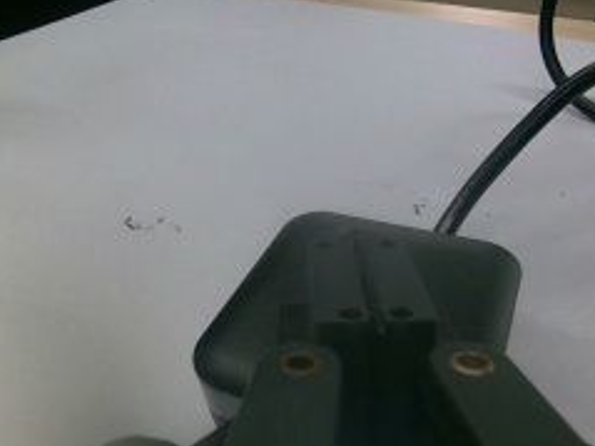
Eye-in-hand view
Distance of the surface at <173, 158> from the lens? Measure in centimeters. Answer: around 29.4 centimeters
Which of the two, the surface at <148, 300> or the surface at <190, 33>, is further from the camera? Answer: the surface at <190, 33>
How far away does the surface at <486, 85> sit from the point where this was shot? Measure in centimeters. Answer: around 32.7 centimeters
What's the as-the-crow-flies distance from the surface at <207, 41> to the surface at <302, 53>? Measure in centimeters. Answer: around 8.9 centimeters
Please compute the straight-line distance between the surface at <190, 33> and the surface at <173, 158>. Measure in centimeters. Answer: around 20.9 centimeters
